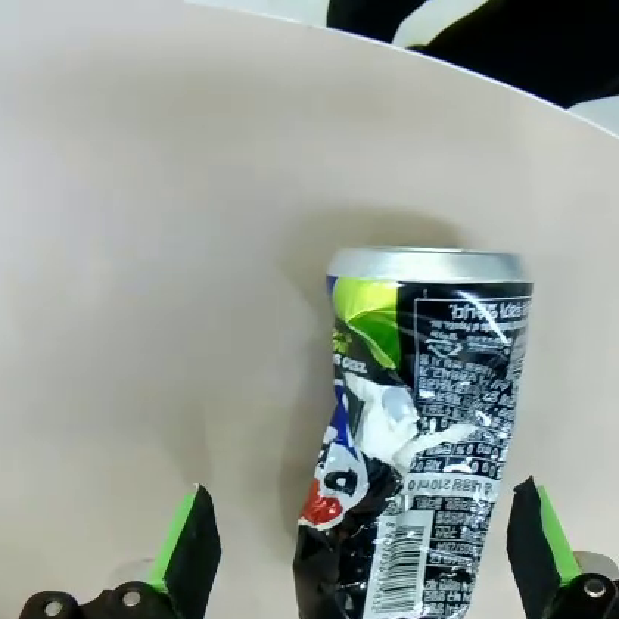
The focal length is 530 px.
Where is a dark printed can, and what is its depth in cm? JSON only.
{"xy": [429, 335], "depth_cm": 11.2}
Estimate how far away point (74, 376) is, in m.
0.142
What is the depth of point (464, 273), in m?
0.107
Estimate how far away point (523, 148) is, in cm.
14.7
